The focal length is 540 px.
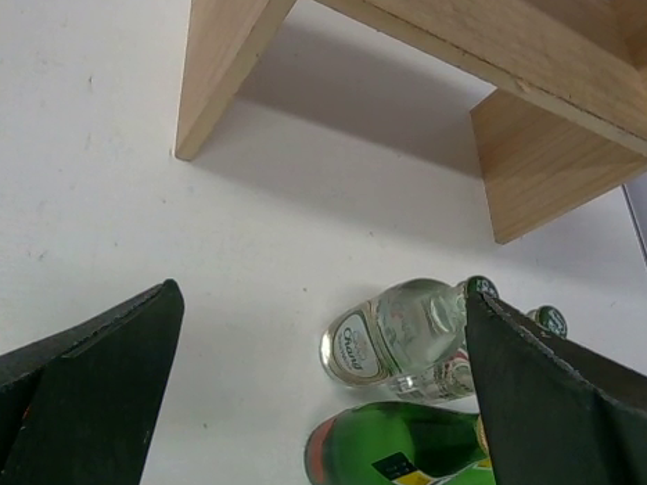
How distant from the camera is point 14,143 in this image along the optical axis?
39.5 centimetres

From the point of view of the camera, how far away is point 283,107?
0.55 meters

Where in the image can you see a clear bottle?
(402, 337)

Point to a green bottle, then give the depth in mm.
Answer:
(387, 453), 334 mm

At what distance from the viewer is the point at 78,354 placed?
9.8 centimetres

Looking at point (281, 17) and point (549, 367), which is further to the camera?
point (281, 17)

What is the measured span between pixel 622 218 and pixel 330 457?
2.224ft

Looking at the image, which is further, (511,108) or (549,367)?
(511,108)

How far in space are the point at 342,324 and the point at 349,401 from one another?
71 millimetres

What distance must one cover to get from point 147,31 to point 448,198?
361 millimetres

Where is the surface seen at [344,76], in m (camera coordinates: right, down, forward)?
(0.024, -0.187, 0.610)

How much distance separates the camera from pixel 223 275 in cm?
44.2

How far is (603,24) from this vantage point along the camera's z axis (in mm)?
520

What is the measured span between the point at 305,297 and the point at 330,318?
29mm

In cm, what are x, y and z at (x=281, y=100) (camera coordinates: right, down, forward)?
(-4.1, -14.3, 54.7)

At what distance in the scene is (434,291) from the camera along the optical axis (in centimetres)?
36.6

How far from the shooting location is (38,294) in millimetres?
366

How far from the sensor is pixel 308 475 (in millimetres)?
410

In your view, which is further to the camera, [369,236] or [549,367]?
[369,236]
